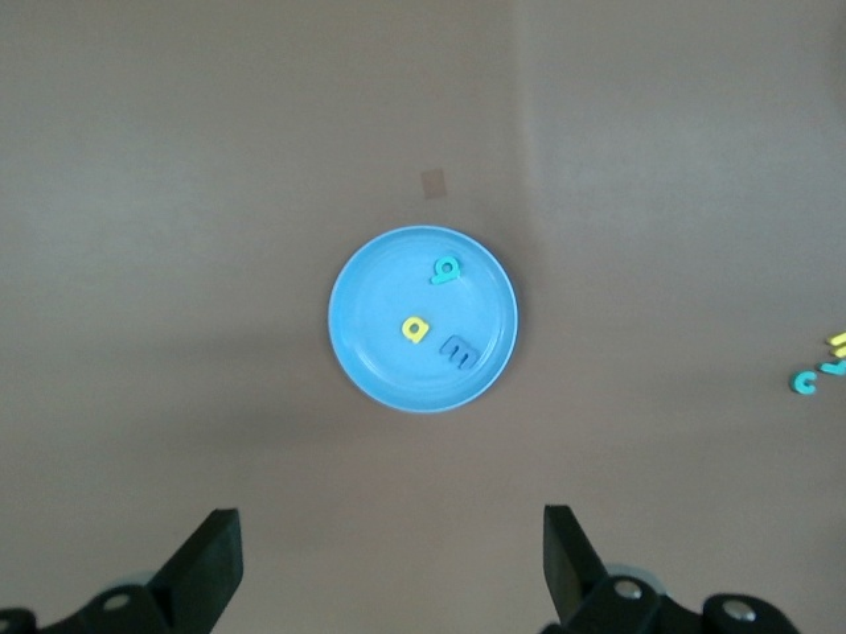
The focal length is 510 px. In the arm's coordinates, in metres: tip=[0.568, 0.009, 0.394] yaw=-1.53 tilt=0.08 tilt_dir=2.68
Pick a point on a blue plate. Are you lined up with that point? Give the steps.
Blue plate: pixel (424, 303)
Going straight down, the gripper lands at: (432, 322)
Gap right in the picture ≈ -0.008 m
Gap up in the picture ≈ 0.021 m
Picture right, in the arm's axes = (cos(yaw), sin(yaw)) = (cos(-1.53), sin(-1.53)) = (0.041, -0.999)
Picture up, in the arm's axes = (-sin(yaw), cos(yaw)) = (0.999, 0.041)
Move = gap right × picture right + gap up × picture up = -0.008 × (0.041, -0.999) + 0.021 × (0.999, 0.041) = (0.021, 0.009) m
New position = tip + move = (0.568, 0.009) + (0.021, 0.009) = (0.589, 0.018) m
Distance to move = √(0.021² + 0.009²) = 0.023 m
Lined up (within 0.02 m)? 0.023 ≥ 0.02, so no
